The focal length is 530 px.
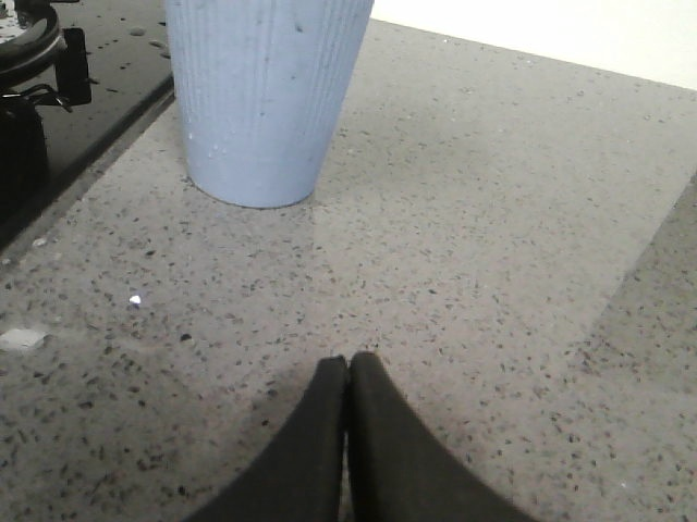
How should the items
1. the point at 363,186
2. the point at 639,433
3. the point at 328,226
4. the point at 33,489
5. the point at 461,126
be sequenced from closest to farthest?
the point at 33,489, the point at 639,433, the point at 328,226, the point at 363,186, the point at 461,126

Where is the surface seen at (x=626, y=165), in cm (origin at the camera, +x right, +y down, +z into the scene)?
(16.9, -5.2, 33.1)

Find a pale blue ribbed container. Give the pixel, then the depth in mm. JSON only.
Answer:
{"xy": [263, 98], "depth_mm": 183}

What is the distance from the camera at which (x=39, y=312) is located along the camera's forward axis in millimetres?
154

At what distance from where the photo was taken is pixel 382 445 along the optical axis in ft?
0.257

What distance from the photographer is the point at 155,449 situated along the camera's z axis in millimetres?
128

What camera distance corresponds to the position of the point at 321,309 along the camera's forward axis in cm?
17.8

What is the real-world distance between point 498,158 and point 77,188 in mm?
215

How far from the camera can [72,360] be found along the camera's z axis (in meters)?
0.144

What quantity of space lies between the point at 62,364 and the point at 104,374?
0.011m

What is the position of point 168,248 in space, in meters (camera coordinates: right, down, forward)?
(-0.065, 0.000, 0.187)

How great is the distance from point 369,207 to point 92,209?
110 millimetres

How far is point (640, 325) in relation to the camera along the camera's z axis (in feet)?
0.674

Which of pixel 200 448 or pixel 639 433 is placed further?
pixel 639 433

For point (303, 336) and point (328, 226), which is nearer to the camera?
point (303, 336)

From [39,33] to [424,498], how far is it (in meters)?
0.324

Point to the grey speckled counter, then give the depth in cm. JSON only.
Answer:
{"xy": [501, 218], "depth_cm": 25.1}

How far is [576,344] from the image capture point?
0.189 metres

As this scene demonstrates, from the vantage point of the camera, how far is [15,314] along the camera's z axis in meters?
0.152
